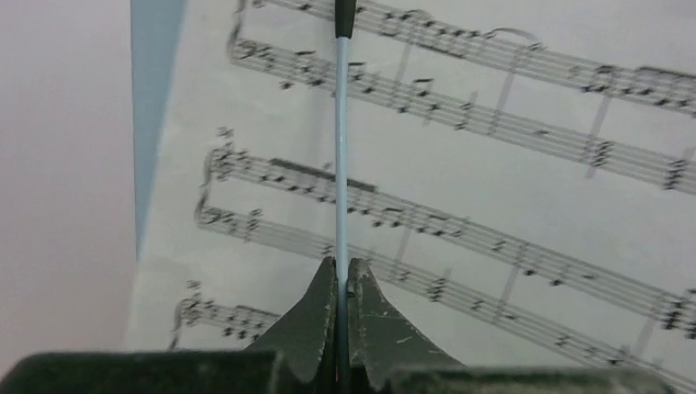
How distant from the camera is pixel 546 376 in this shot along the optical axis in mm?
34

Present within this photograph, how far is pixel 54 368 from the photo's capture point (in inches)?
1.30

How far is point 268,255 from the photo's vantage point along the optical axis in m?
0.19

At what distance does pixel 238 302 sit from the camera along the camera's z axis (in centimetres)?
19.8

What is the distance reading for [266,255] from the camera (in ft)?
0.63

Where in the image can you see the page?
(553, 165)

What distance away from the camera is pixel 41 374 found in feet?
0.11
